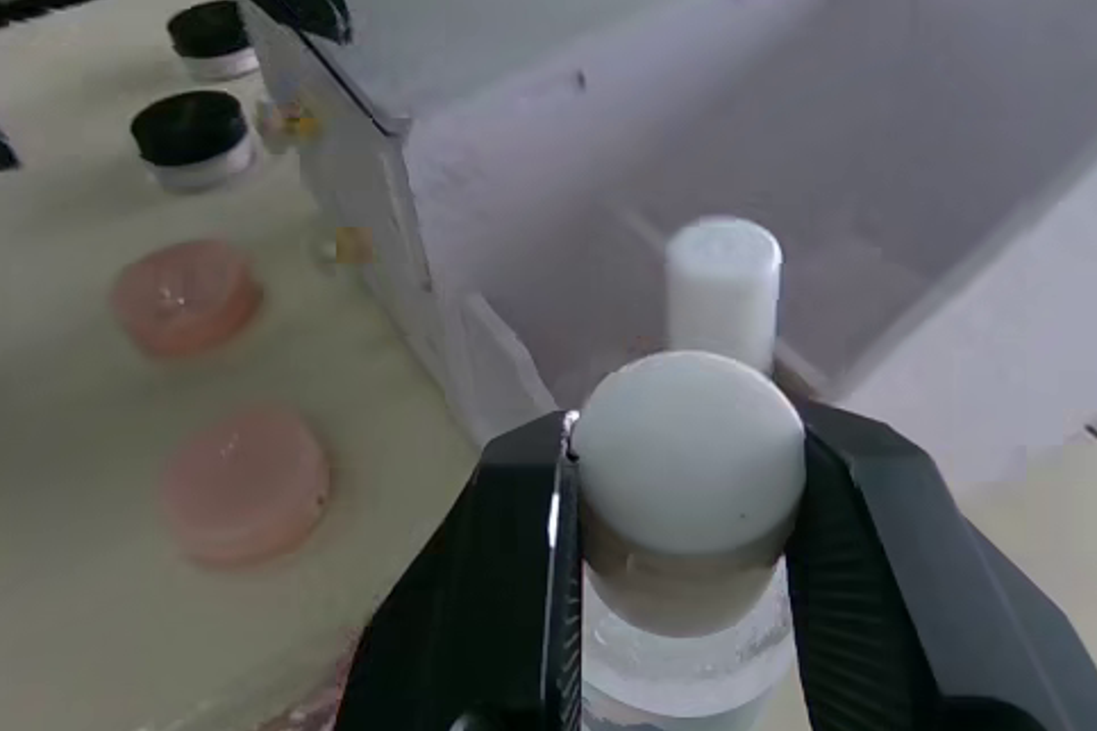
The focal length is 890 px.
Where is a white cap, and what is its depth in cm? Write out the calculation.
Location: (723, 259)
Edge pixels: (669, 287), (778, 297)
Size in the image = √((778 - 669)² + (297 - 287)²) = 109 px
Real size ≈ 2.3 cm
Distance from the camera = focal length × real size / size in the image = 890 × 2.3 / 109 = 18.8 cm
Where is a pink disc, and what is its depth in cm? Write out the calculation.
Location: (244, 486)
Edge pixels: (171, 528), (324, 452)
Size in the image = √((324 - 171)² + (528 - 452)²) = 171 px
Real size ≈ 5.1 cm
Distance from the camera = focal length × real size / size in the image = 890 × 5.1 / 171 = 26.5 cm
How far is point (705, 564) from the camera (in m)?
0.082
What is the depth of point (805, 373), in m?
0.193
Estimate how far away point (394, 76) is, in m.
0.239
